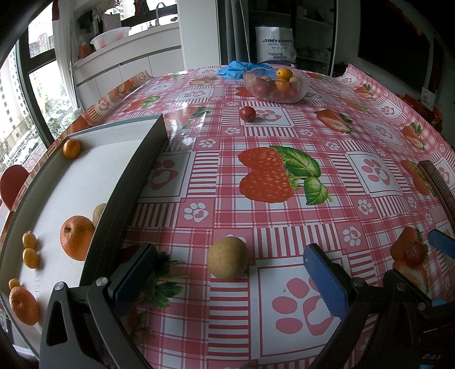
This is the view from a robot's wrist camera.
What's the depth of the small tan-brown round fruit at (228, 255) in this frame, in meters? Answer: 0.09 m
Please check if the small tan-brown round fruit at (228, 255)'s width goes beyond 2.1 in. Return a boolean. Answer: false
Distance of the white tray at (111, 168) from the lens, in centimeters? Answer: 18 cm
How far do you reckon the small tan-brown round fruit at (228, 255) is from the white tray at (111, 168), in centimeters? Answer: 18 cm
